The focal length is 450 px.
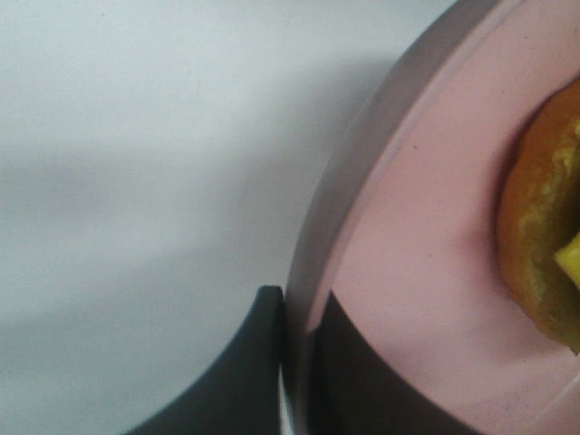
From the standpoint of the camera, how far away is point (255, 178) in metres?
0.22

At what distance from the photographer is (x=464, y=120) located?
119 mm

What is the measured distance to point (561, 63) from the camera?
12.5cm

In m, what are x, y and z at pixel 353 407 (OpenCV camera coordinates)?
(0.009, 0.030, 0.067)

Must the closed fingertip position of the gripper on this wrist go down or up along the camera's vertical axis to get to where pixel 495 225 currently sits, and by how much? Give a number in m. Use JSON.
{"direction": "up", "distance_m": 0.023}

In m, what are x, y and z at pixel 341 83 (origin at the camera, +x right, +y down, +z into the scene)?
(0.026, -0.059, 0.230)

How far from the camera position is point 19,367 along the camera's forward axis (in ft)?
0.60

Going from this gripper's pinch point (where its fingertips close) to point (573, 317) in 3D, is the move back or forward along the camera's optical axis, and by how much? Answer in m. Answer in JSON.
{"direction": "forward", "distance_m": 0.024}

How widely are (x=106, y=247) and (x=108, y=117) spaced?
0.176 ft

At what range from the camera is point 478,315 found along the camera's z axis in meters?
0.15

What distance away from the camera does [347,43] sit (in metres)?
0.23

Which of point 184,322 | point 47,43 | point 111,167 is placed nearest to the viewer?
point 47,43

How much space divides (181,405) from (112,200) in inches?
5.33

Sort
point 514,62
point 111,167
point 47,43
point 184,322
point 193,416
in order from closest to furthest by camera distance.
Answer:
point 193,416
point 514,62
point 47,43
point 111,167
point 184,322

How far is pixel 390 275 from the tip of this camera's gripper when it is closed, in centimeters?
3.1

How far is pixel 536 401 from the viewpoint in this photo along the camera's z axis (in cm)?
16.9

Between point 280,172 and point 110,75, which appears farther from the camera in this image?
point 280,172

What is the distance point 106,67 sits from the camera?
17.2 centimetres

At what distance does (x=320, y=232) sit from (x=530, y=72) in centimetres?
7.6

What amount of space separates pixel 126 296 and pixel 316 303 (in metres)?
0.13

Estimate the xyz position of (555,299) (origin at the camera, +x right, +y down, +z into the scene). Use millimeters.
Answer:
(82, 31, 141)

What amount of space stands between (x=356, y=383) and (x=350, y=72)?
185 mm

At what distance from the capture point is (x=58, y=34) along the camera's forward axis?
0.16m

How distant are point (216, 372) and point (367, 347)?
0.095 feet

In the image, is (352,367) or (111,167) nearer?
(352,367)

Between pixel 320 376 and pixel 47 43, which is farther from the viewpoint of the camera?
pixel 47 43

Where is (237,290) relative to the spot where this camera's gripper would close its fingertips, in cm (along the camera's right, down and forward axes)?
(-2.7, 1.4, 10.8)
